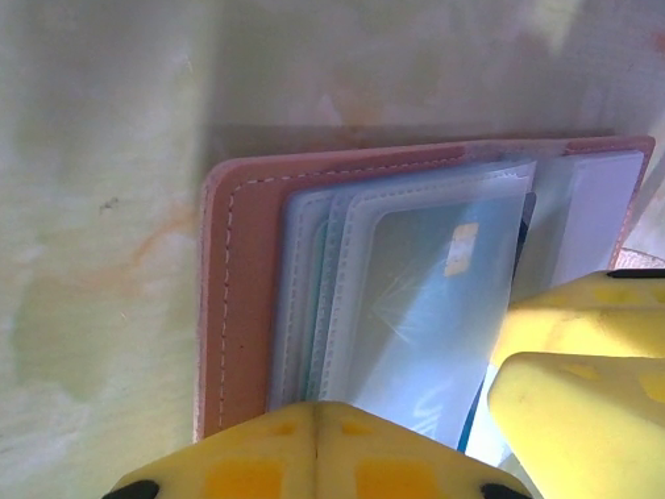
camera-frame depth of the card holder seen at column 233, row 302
7.8 cm
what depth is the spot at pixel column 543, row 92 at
12.6 cm
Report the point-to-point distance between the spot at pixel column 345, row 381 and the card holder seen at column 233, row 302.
2.9 cm
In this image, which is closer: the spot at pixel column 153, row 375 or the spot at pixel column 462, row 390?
the spot at pixel column 153, row 375
